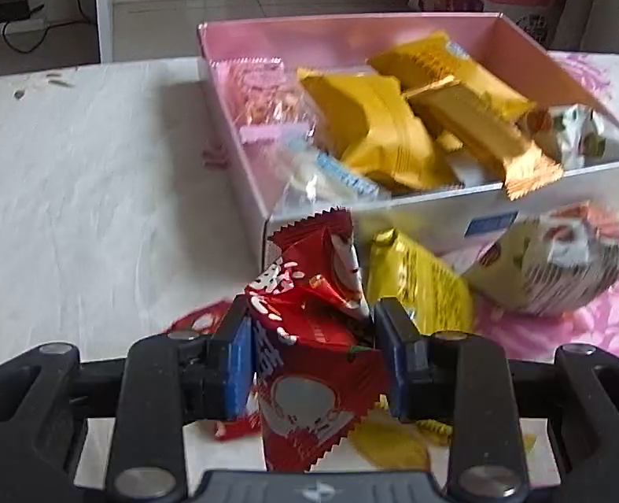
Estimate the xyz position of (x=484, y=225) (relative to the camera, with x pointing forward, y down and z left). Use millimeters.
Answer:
(303, -13, -93)

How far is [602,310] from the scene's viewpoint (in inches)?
11.56

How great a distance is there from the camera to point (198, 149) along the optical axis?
1.154 feet

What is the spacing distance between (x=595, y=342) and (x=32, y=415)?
0.28m

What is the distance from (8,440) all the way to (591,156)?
1.142 feet

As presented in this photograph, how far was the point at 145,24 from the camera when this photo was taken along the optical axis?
1108 millimetres

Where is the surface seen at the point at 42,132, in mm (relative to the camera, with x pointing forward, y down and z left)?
(344, -72, 173)

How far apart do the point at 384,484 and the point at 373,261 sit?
0.682ft

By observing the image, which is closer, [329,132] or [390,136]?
[390,136]

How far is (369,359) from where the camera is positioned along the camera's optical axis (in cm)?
13.3

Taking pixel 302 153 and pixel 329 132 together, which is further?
pixel 329 132

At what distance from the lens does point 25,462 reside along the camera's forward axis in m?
0.06

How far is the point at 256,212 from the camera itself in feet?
0.88

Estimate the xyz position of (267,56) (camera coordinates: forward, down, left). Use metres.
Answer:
(0.403, -0.139, 0.030)

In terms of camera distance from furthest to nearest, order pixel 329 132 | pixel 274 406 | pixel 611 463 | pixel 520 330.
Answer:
pixel 329 132
pixel 520 330
pixel 274 406
pixel 611 463

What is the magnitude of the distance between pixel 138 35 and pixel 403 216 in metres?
0.97

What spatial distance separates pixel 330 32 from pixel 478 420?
377 mm

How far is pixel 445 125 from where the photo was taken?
320mm

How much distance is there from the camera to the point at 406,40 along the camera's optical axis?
0.43 metres

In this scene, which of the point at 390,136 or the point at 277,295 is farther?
the point at 390,136

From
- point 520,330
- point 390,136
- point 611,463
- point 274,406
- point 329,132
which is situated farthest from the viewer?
point 329,132

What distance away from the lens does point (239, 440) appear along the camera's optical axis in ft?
0.77

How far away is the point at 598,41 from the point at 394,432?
3.013 feet
